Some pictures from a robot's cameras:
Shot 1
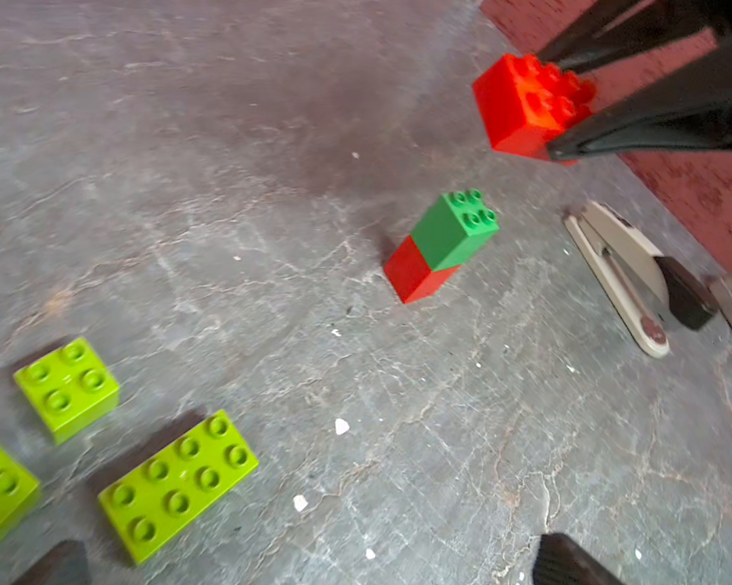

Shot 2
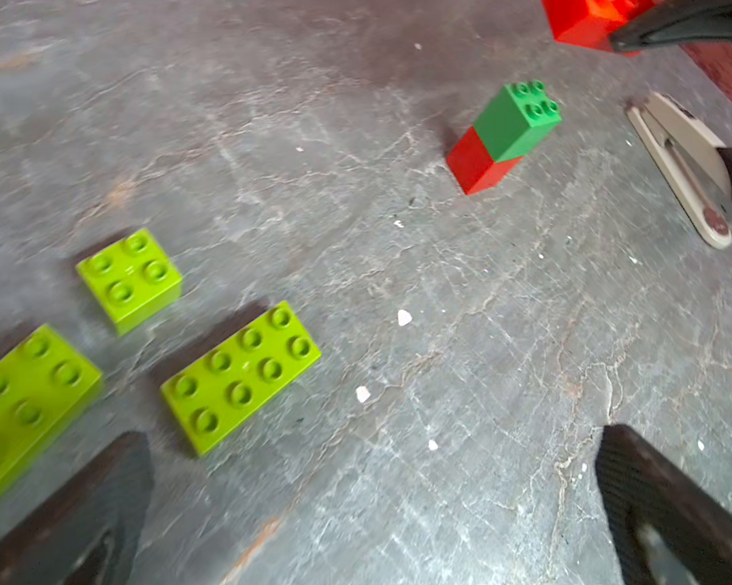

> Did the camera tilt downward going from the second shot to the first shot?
No.
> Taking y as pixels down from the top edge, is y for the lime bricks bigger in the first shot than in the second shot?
Yes.
